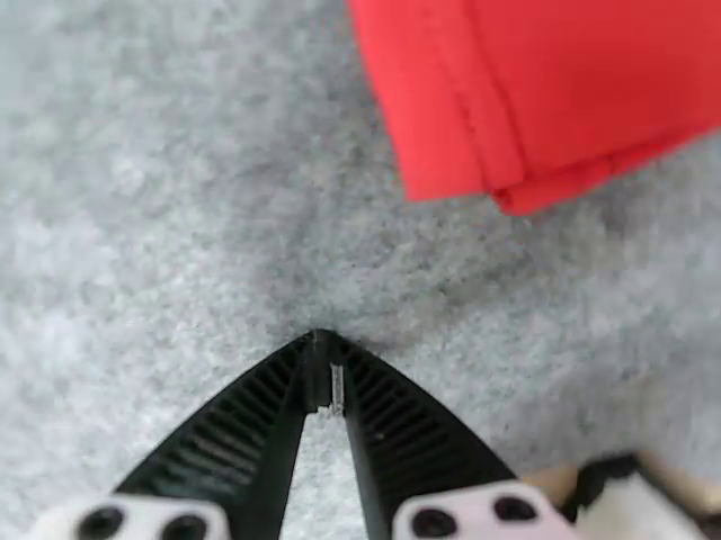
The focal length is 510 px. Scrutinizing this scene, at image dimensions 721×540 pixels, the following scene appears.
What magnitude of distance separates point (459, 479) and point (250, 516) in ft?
0.11

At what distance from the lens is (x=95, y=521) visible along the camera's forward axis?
0.07 meters

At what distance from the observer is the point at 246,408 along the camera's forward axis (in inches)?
3.87

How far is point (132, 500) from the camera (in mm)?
76

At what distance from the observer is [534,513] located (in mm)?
74

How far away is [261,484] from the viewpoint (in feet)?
0.28

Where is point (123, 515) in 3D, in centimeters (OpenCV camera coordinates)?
(-3.2, 3.6, 7.4)

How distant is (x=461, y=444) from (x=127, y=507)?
5.5 cm

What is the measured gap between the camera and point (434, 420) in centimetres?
9.8

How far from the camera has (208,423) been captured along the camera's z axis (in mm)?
95

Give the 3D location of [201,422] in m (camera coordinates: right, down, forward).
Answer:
(-0.027, 0.029, 0.095)

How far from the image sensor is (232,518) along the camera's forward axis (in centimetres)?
7.6

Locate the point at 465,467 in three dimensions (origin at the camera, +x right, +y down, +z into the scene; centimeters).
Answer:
(2.0, 3.4, 8.7)

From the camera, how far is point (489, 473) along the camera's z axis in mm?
86

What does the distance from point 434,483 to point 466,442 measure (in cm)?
1.2
